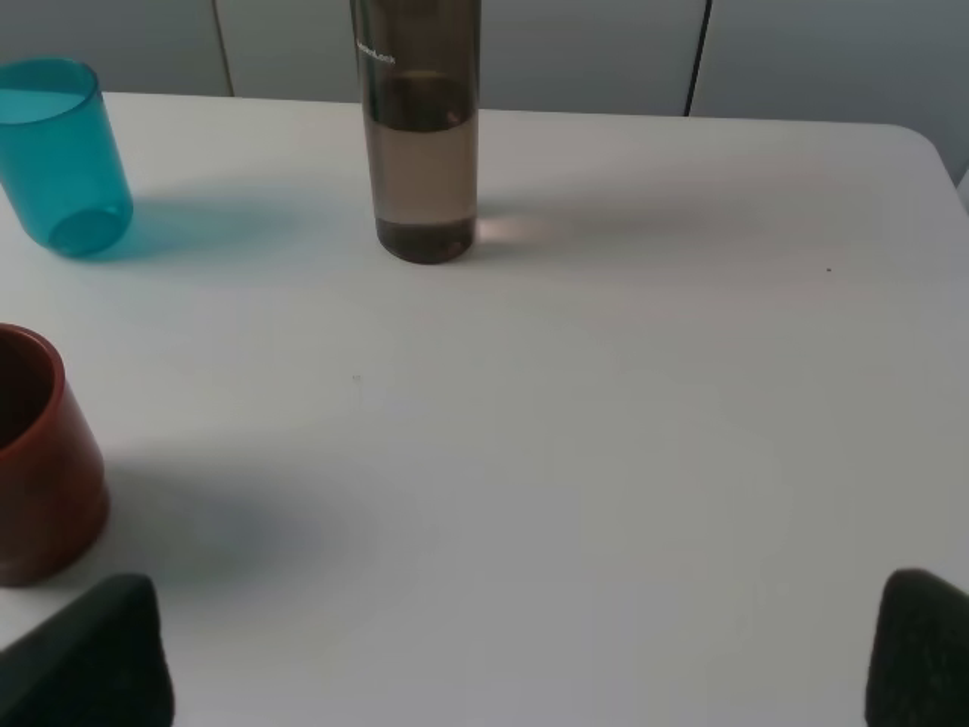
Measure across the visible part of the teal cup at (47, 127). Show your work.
True span ≈ 11.0 cm
Endpoints: (28, 59), (84, 255)
Span in pixels = √((84 - 28)² + (255 - 59)²) = 204 px
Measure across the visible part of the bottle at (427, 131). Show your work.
True span ≈ 5.9 cm
Endpoints: (365, 131), (476, 131)
Span in pixels = 476 - 365 = 111 px
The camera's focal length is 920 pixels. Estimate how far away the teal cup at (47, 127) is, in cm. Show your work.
Depth = focal length × true span / span in pixels = 920 × 11.0 / 204 = 49.6 cm
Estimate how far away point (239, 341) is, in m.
0.498
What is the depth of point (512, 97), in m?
0.780
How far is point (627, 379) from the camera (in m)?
0.487
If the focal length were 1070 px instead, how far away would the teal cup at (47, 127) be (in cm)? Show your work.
Depth = focal length × true span / span in pixels = 1070 × 11.0 / 204 = 57.7 cm
